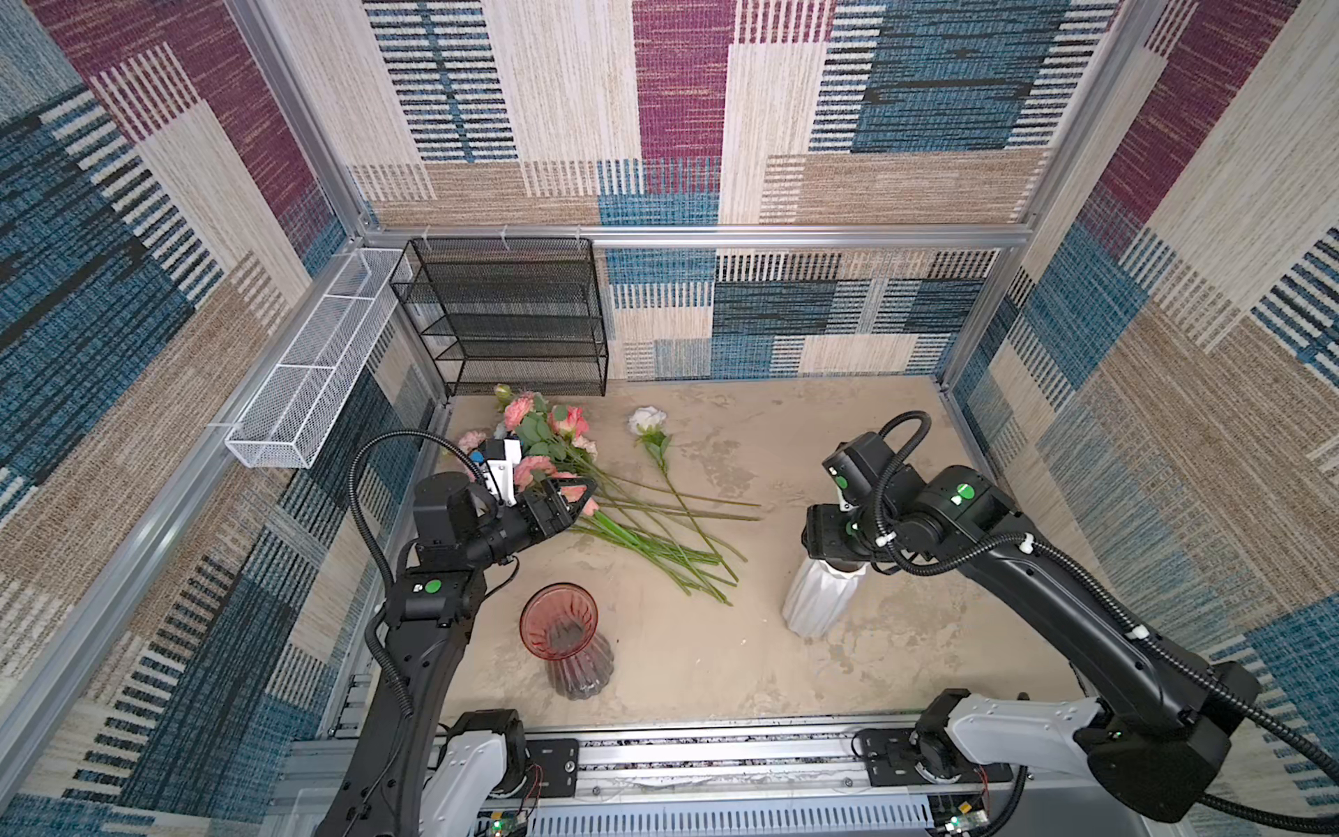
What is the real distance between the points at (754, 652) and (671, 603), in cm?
15.6
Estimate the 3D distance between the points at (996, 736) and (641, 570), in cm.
55.0
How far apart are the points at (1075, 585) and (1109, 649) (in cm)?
5.0
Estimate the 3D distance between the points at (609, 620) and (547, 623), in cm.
19.5
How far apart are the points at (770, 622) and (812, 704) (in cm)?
13.5
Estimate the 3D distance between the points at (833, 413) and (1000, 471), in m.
0.356
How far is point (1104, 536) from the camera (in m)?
0.830
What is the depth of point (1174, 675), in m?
0.397
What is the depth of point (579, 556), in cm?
95.7
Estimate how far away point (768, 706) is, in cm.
79.6
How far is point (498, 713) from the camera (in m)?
0.676
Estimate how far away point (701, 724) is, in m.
0.803
